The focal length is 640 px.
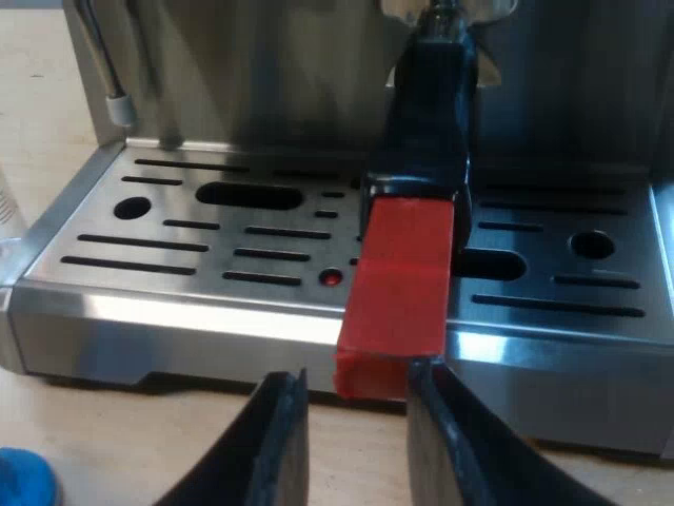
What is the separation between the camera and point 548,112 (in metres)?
0.31

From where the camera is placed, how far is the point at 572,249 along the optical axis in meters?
0.29

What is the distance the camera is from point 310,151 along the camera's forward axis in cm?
35.2

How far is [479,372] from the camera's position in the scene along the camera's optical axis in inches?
10.04

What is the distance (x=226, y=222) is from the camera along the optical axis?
315 millimetres

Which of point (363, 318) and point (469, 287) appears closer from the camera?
point (363, 318)

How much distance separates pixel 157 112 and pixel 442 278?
0.26m

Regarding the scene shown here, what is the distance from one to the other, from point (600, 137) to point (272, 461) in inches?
10.83

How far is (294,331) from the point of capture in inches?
10.51

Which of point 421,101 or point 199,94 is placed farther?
point 199,94

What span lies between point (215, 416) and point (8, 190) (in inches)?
7.18

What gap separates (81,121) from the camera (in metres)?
0.51

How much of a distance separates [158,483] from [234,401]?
0.05 metres

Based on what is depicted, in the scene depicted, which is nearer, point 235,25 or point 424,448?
point 424,448

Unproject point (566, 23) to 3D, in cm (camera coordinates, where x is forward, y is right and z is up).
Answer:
(28.5, 9.6, 10.6)

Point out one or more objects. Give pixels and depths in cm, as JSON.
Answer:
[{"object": "espresso machine", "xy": [158, 306], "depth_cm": 27.9}]

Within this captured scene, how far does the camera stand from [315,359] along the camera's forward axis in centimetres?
26.9

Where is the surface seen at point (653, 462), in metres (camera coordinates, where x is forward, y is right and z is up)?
(0.272, 0.129, -0.083)
